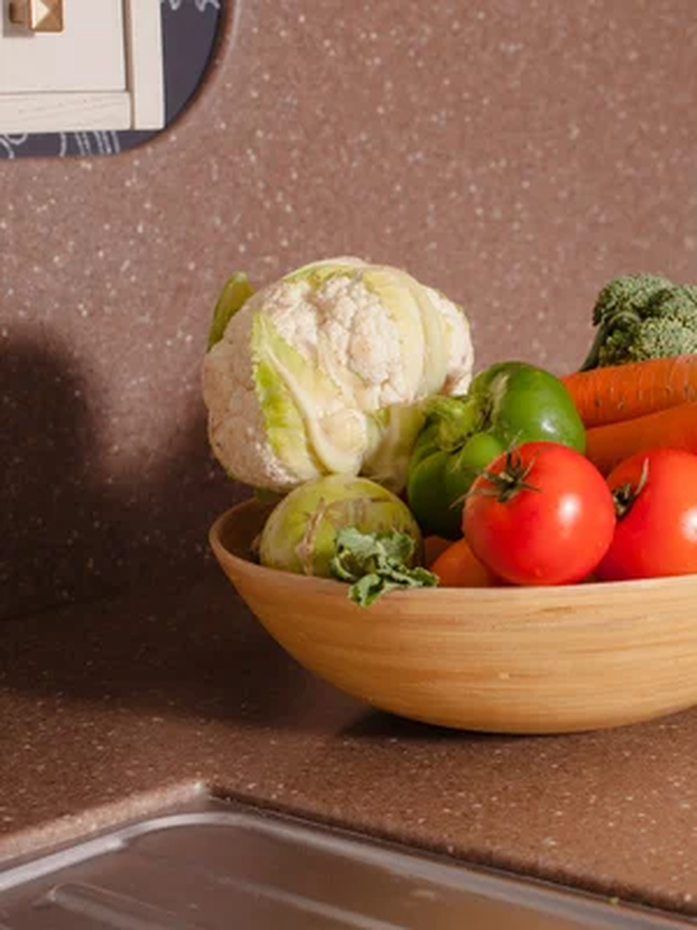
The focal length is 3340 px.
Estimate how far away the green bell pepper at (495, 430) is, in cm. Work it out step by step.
Edge pixels: (406, 501), (568, 391)
Real size ~ 9.9 cm
Apparent size = sqrt((568 - 406)**2 + (501 - 391)**2) = 196 px
Depth = focal length * real size / apparent size = 3340 * 9.9 / 196 = 168.7 cm
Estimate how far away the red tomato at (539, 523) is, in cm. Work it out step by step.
Edge pixels: (462, 514), (615, 514)
Real size ~ 7.3 cm
Apparent size = 615 - 462 = 153 px
Depth = focal length * real size / apparent size = 3340 * 7.3 / 153 = 159.4 cm
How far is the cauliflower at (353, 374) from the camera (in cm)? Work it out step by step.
Edge pixels: (201, 374), (473, 374)
Real size ~ 14.1 cm
Apparent size = 473 - 201 = 272 px
Depth = focal length * real size / apparent size = 3340 * 14.1 / 272 = 173.1 cm
